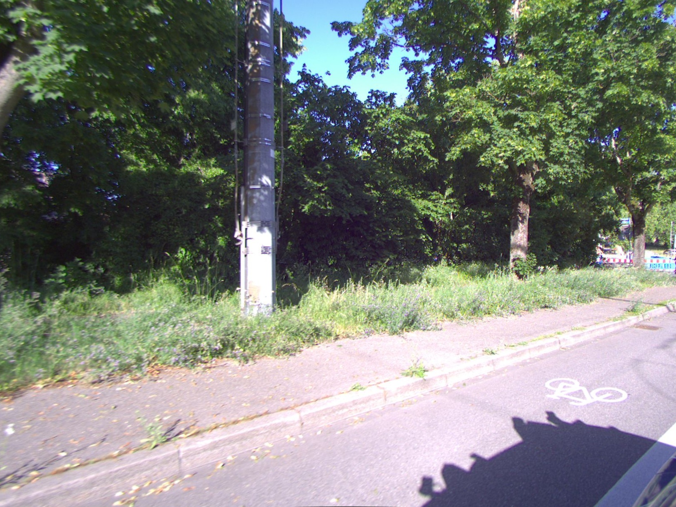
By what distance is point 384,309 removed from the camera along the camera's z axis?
666cm

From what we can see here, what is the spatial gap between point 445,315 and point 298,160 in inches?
245

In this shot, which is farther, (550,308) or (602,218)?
(602,218)

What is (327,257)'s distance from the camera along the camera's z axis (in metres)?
13.6

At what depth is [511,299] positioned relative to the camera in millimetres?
9036

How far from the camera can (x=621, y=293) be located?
12300 millimetres

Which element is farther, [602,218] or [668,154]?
[602,218]

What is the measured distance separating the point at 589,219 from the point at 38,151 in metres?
28.6

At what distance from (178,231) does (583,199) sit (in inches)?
938

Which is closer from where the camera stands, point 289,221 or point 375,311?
point 375,311

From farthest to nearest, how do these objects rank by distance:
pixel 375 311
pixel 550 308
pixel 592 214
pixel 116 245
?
pixel 592 214, pixel 116 245, pixel 550 308, pixel 375 311

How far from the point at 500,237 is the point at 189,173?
12.7 meters

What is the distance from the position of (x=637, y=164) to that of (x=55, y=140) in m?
23.0

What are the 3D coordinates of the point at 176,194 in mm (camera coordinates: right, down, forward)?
(-4605, -1609, 12111)

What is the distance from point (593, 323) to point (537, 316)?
0.99 meters

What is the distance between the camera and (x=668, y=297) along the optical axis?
11988 mm

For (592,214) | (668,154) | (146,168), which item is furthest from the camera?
(592,214)

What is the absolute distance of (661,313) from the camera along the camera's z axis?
991cm

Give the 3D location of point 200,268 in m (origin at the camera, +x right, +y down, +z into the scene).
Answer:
(-3.82, 0.40, 11.83)

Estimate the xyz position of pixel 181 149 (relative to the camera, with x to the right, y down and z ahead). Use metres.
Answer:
(-4.95, -3.18, 13.43)

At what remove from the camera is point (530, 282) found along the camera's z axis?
38.5 ft

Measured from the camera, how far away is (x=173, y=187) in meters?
12.3

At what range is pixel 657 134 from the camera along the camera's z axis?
1461 cm
